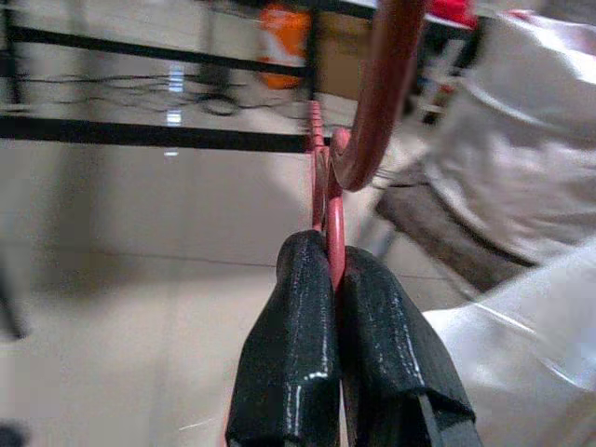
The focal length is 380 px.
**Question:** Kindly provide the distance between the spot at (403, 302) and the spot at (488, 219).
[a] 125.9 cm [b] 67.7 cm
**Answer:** [b] 67.7 cm

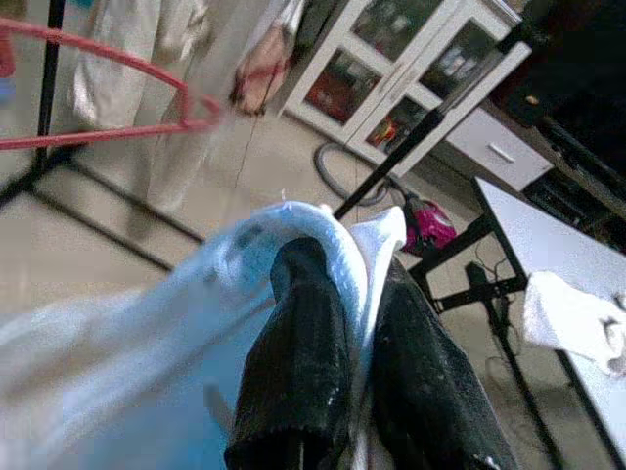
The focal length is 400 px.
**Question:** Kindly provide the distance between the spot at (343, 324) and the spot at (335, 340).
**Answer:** 0.5 cm

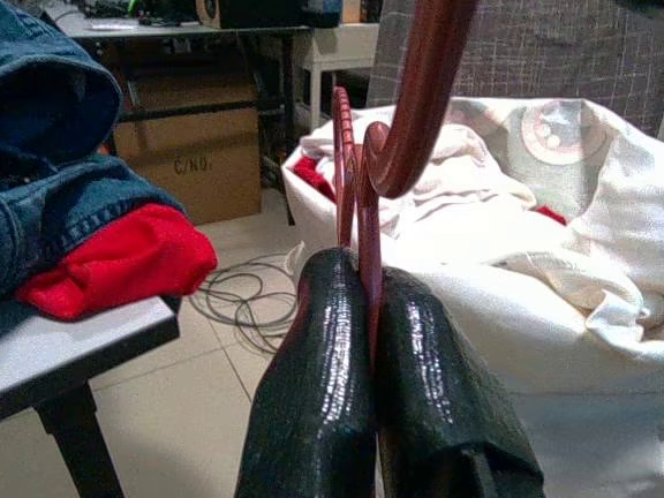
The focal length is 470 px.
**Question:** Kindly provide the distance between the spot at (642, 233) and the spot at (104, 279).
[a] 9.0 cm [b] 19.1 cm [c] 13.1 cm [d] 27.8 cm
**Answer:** [d] 27.8 cm

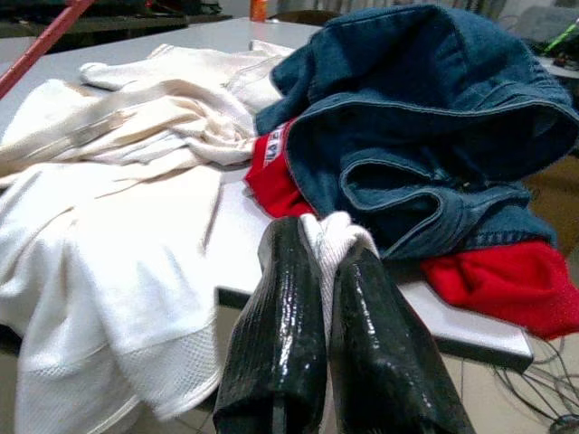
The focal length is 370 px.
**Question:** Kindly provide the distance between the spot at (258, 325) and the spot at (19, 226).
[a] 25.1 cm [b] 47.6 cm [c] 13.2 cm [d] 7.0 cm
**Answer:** [a] 25.1 cm

